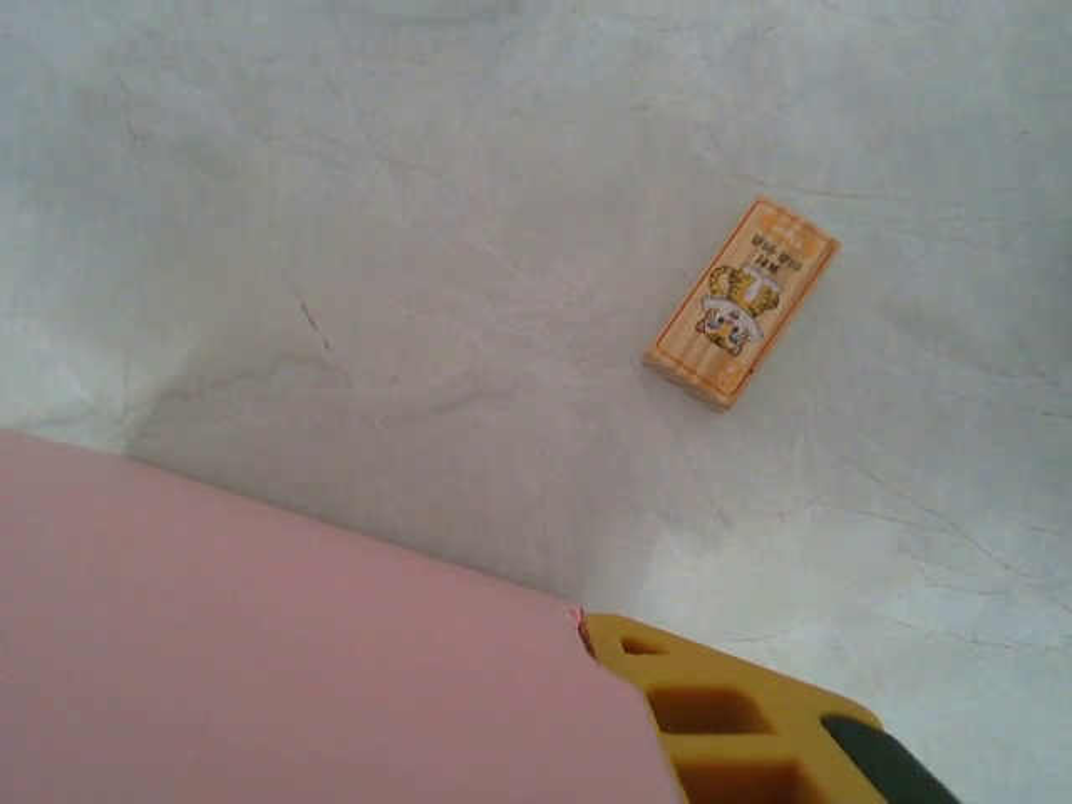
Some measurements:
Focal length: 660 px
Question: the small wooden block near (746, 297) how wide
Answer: 1.1 in

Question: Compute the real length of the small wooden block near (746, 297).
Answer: 2.4 in

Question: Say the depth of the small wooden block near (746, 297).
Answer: 7.5 in

